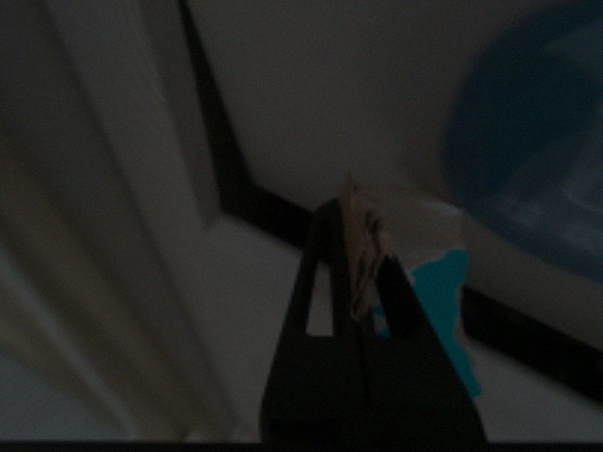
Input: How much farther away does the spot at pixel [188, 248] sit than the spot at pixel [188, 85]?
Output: About 3.6 inches
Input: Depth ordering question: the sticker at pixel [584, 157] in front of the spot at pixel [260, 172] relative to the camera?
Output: Yes
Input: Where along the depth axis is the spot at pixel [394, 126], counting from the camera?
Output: About 4.3 inches
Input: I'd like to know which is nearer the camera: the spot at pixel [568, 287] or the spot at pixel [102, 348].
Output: The spot at pixel [568, 287]
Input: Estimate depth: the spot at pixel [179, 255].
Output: About 9.5 inches
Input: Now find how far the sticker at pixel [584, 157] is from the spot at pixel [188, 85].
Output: About 4.6 inches
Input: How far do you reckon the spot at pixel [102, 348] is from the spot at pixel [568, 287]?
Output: About 13.2 inches
